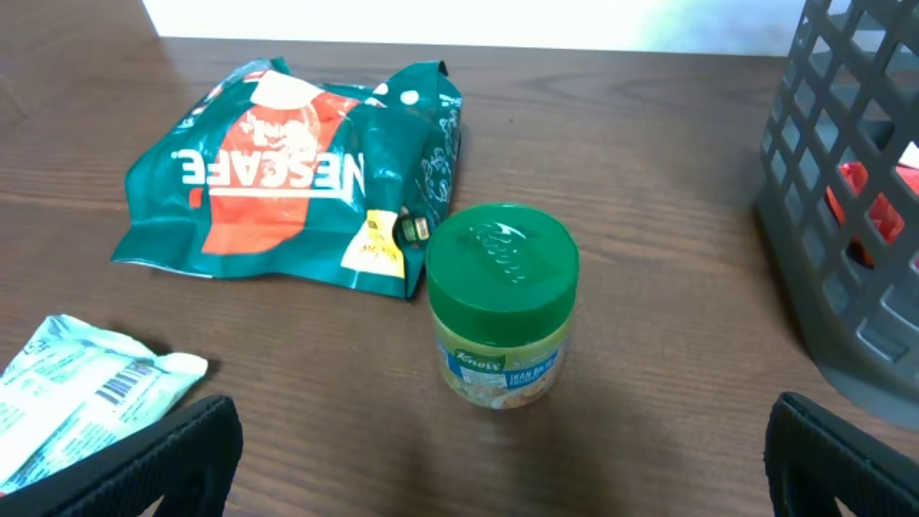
Given the green Nescafe bag seen at 292,184 and the green-lidded jar, the object that is smaller in reality is the green-lidded jar.
Since the green-lidded jar won't move, the green Nescafe bag seen at 292,184 must go to the right in the image to meet it.
Judged by distance to the camera, the green-lidded jar versus the green Nescafe bag seen at 292,184 is closer.
